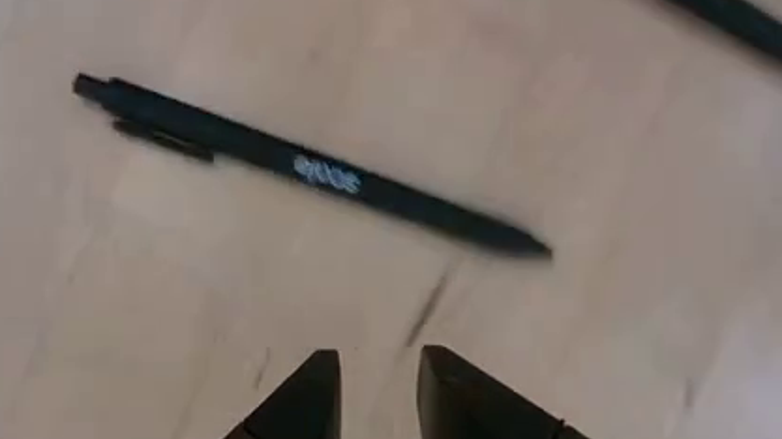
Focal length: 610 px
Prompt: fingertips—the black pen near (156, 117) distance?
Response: 10.2cm

